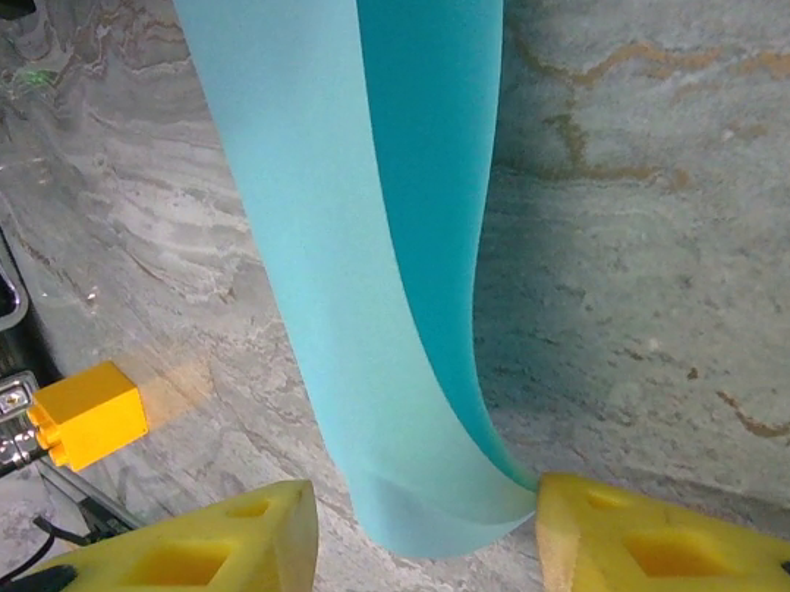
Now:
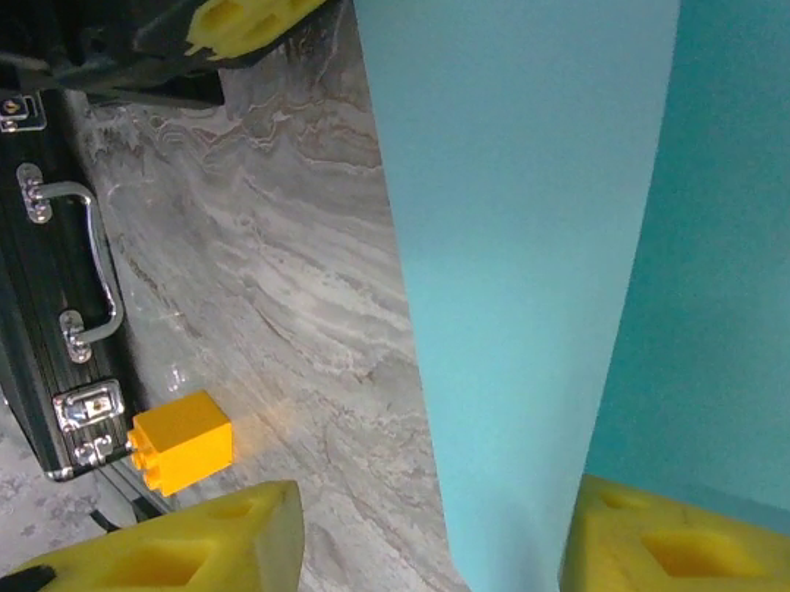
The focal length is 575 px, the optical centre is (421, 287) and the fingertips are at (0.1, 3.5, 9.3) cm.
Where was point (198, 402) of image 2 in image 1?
[104, 373]
